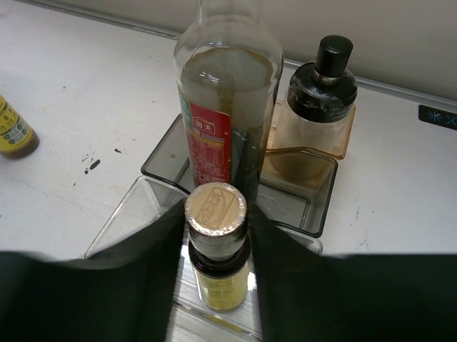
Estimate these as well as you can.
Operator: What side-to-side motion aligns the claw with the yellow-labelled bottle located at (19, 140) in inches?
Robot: 9 inches to the left
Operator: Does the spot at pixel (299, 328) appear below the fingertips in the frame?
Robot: yes
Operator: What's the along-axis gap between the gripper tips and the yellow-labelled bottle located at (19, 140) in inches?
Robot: approximately 6 inches
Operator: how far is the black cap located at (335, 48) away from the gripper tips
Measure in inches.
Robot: approximately 6 inches
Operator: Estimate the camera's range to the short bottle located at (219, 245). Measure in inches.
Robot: approximately 5 inches
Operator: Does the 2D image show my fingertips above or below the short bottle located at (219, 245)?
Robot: above
